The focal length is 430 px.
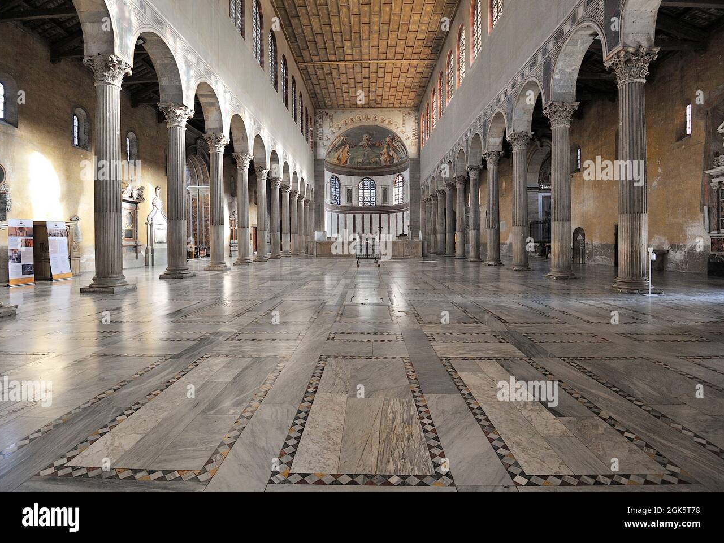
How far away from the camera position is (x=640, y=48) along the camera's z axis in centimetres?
923

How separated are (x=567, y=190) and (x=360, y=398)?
460 inches

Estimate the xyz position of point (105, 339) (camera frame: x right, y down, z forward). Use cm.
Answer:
(-302, 81, 503)

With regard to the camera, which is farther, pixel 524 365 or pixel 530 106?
pixel 530 106

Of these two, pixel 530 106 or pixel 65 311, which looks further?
pixel 530 106

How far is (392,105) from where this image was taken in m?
40.5

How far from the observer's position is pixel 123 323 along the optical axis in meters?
6.09

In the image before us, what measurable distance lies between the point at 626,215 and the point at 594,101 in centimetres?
1258

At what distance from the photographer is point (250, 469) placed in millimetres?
2143

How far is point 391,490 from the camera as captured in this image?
6.51 feet

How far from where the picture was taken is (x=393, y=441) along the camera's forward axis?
247 cm

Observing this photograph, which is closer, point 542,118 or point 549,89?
point 549,89

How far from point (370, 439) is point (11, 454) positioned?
1967 millimetres

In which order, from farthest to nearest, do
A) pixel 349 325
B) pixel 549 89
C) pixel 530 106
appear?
pixel 530 106
pixel 549 89
pixel 349 325

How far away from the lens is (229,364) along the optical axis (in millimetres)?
4064

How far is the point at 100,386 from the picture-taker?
3.41 metres

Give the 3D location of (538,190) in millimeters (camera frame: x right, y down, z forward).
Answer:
(11497, -5304, 27914)

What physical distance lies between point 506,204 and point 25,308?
2612cm

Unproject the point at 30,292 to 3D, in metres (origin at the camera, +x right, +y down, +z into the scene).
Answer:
(-7.75, 0.50, 9.99)

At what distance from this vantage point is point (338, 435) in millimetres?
2550

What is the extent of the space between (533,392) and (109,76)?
35.9ft

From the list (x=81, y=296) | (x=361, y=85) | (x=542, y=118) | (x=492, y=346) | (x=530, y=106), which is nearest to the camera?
(x=492, y=346)

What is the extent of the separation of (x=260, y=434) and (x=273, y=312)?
4605 mm
